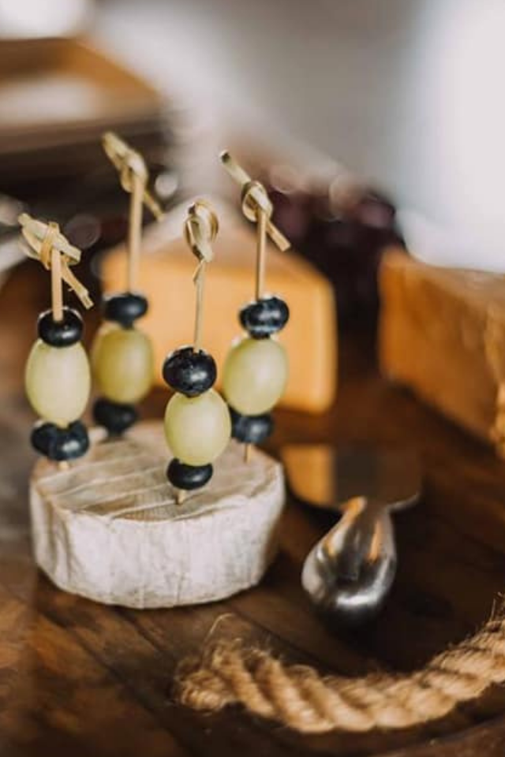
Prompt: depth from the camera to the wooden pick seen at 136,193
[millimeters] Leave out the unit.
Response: 726

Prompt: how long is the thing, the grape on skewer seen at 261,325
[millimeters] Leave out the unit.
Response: 91

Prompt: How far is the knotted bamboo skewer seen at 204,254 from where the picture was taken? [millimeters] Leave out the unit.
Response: 657

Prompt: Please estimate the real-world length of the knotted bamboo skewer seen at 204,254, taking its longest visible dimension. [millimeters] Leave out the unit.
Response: 94

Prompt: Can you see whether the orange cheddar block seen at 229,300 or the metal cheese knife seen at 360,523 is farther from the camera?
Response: orange cheddar block

